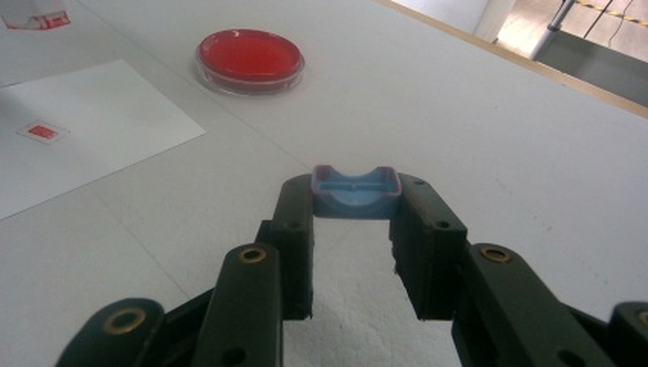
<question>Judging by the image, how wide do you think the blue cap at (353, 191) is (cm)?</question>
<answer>1.0</answer>
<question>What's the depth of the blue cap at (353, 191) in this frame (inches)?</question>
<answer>3.2</answer>
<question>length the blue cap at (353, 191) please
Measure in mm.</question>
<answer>22</answer>
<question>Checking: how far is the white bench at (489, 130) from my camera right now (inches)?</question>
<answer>10.0</answer>
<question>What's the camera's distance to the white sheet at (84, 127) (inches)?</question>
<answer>7.3</answer>
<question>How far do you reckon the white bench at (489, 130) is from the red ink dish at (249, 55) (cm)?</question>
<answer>19.1</answer>
